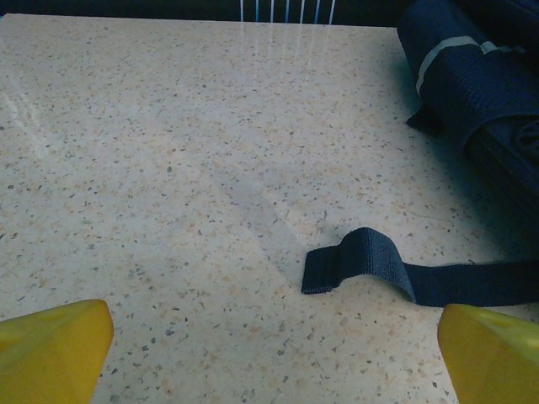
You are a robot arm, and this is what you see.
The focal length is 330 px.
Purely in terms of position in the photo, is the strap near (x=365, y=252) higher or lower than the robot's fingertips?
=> The strap near (x=365, y=252) is higher in the photo.
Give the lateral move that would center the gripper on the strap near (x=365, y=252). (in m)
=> 0.042 m right, roughly.
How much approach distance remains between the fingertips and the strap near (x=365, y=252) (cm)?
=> 5.7 cm ahead.
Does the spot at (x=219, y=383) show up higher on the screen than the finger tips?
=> No.
